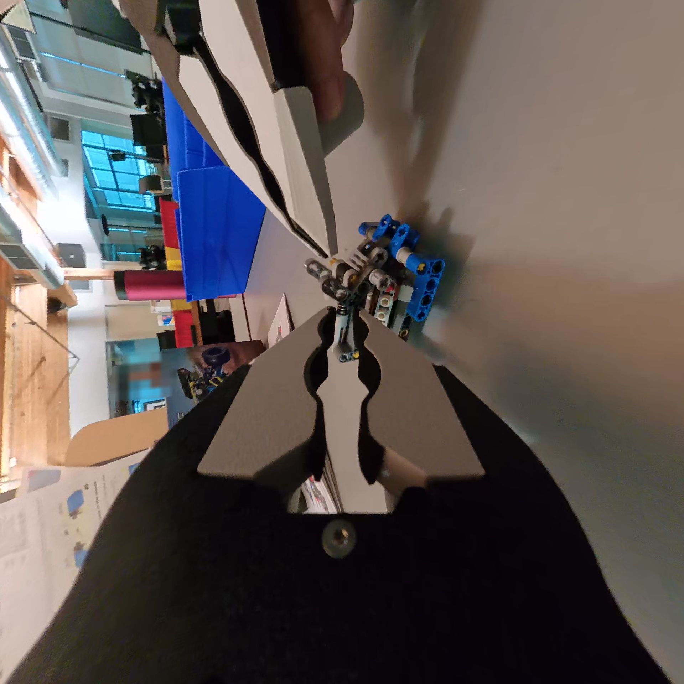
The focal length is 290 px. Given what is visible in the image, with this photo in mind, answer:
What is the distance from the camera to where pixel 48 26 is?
13.909 feet

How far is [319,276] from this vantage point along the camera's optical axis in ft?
0.477

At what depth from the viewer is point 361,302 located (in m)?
0.140

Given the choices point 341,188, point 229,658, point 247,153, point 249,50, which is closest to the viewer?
point 229,658

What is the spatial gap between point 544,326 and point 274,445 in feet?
0.334

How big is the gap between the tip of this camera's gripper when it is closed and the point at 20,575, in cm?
62.9

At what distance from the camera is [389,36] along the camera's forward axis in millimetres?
157

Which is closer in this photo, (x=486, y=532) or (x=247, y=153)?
(x=486, y=532)

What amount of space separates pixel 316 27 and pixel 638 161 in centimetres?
11.4

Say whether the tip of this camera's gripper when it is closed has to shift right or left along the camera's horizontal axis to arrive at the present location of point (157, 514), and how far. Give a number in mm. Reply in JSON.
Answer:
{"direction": "left", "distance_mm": 36}

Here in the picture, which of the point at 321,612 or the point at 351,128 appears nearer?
the point at 321,612

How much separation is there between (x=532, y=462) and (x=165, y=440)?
88 millimetres

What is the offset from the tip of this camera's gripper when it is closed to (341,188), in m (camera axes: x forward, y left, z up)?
(0.063, 0.001, 0.101)

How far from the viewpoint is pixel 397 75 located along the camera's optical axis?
0.508 feet

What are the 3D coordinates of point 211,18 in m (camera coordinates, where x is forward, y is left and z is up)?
(0.098, 0.045, 0.111)

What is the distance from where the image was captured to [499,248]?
117mm

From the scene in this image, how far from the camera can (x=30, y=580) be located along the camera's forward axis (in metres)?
0.406

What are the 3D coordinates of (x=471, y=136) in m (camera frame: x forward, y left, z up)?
(0.122, -0.055, 0.087)

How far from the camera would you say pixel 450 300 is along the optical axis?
0.140 m

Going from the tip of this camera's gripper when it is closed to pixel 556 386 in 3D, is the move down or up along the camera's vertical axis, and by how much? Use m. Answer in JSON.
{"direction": "down", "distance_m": 0.030}

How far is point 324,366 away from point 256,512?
0.057 meters

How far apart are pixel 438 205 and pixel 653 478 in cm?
12.9

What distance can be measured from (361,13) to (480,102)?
128 millimetres

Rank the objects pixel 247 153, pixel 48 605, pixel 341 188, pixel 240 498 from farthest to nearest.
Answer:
pixel 48 605
pixel 341 188
pixel 247 153
pixel 240 498

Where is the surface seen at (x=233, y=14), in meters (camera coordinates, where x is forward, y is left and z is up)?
(0.091, 0.035, 0.104)

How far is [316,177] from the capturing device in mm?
117

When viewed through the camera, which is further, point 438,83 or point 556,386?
point 438,83
